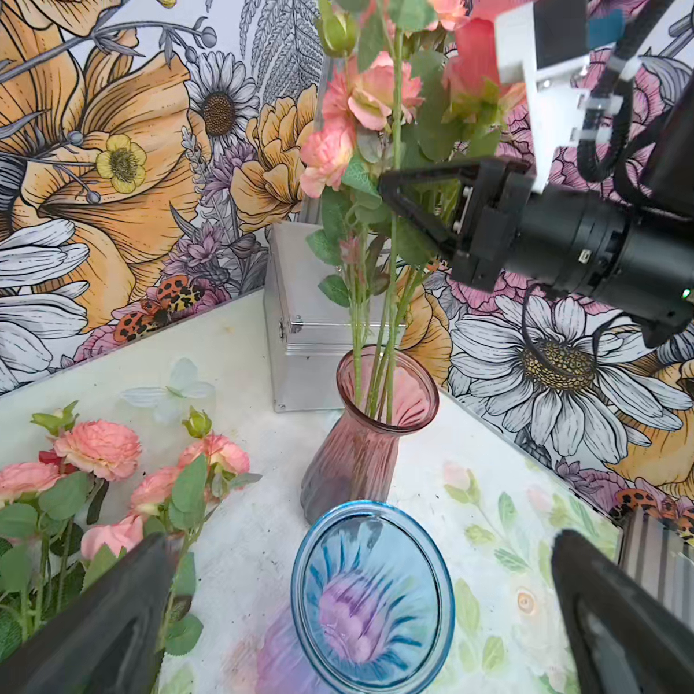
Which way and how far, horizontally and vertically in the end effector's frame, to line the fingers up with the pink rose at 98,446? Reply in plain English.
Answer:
It's 270 mm left and 183 mm down.
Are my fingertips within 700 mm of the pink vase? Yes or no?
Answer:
Yes.
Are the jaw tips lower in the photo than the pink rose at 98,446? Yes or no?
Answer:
Yes.
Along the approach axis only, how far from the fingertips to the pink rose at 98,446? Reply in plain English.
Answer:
242 mm along the approach axis.
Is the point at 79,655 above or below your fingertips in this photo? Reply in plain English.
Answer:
In the photo, the point at 79,655 is below the fingertips.
